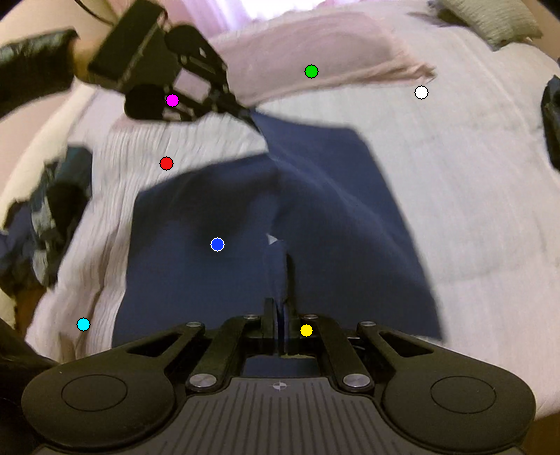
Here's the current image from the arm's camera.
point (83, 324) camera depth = 0.400 meters
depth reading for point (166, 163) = 0.528 meters
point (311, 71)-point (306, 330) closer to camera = Point (306, 330)
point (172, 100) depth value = 0.199 meters
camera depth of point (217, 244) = 0.376 meters
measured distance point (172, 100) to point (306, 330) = 0.221 meters
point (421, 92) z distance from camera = 0.395 meters
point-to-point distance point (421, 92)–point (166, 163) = 0.565 meters
